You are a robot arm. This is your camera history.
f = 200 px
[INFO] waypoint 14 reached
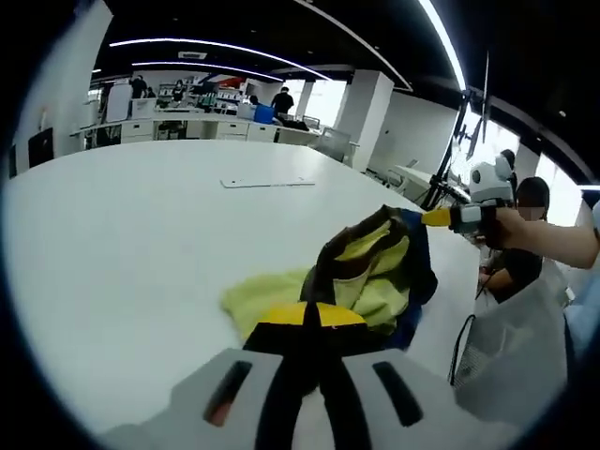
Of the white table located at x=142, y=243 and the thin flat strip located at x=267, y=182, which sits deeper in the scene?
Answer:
The thin flat strip
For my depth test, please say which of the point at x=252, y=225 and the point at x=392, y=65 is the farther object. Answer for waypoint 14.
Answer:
The point at x=392, y=65
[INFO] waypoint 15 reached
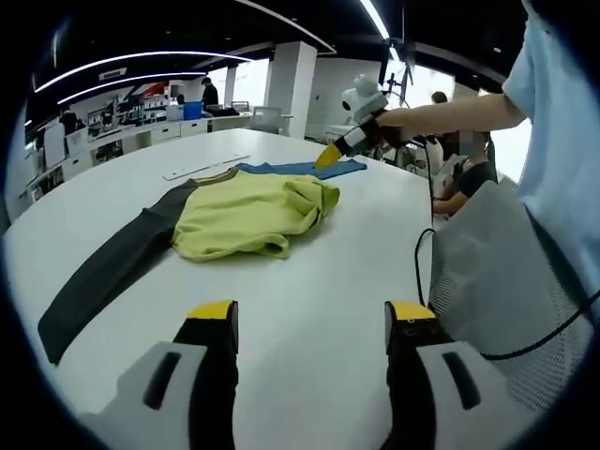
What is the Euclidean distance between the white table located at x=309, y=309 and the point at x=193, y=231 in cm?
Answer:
Around 19.6 centimetres
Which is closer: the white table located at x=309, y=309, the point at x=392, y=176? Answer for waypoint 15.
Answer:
The white table located at x=309, y=309
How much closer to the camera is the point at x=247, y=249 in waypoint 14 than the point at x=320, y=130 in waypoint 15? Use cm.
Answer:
467.4 centimetres
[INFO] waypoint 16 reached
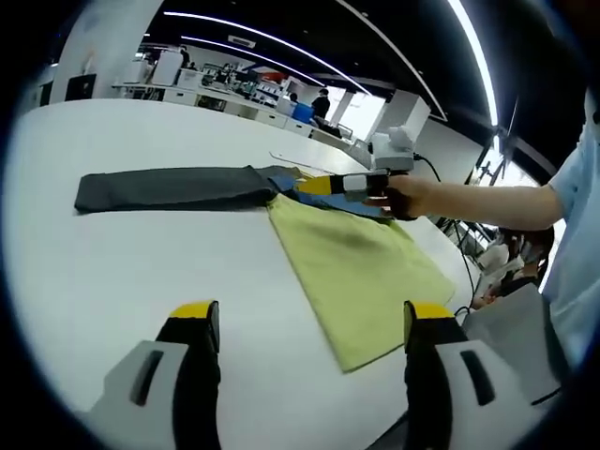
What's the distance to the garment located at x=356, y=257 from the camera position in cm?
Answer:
Around 28.3 centimetres
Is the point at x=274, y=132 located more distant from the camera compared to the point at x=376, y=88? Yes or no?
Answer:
No
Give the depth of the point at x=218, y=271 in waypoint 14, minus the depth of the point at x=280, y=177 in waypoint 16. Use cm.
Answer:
-15.9 centimetres
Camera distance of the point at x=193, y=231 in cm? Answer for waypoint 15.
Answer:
Around 25.3 centimetres
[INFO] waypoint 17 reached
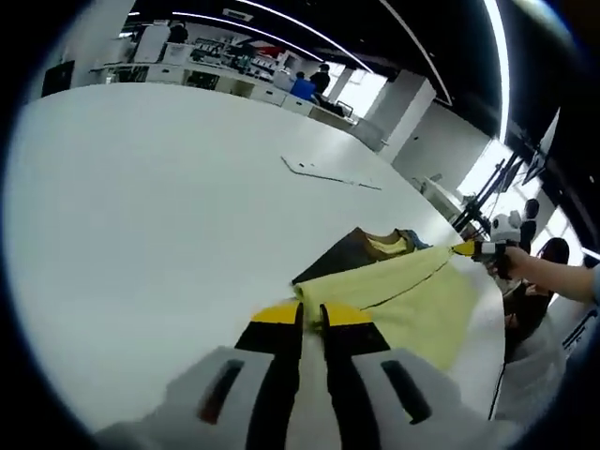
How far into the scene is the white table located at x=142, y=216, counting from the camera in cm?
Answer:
Around 12.8 centimetres
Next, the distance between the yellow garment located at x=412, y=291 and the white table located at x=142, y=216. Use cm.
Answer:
Around 30.2 centimetres
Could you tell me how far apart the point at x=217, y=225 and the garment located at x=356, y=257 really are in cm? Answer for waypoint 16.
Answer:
Around 19.7 centimetres
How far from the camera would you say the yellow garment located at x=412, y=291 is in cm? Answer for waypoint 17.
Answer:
Around 20.9 centimetres
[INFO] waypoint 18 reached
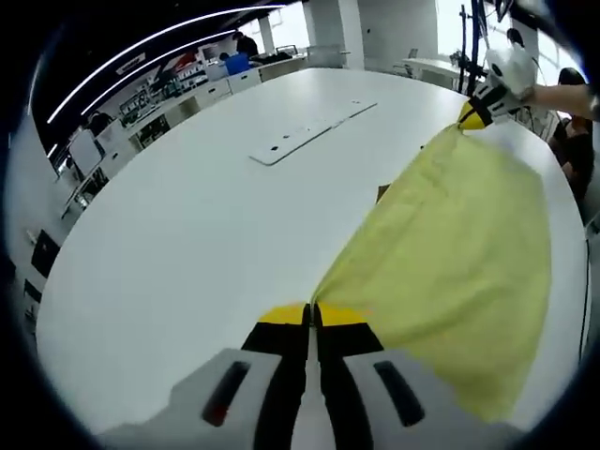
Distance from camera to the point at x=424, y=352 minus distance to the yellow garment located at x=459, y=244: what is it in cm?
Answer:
Around -4.5 centimetres
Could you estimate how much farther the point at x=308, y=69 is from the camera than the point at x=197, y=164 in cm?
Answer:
Around 51.0 centimetres
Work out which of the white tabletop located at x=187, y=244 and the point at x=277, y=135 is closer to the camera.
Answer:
The white tabletop located at x=187, y=244
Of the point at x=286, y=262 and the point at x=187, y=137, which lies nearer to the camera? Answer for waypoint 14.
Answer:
The point at x=286, y=262
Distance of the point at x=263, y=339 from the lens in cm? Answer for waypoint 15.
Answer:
Around 15.0 centimetres
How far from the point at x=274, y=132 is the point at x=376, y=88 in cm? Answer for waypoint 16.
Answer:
Around 553.3 centimetres
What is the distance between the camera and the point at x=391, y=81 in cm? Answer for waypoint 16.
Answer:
Around 366.7 centimetres
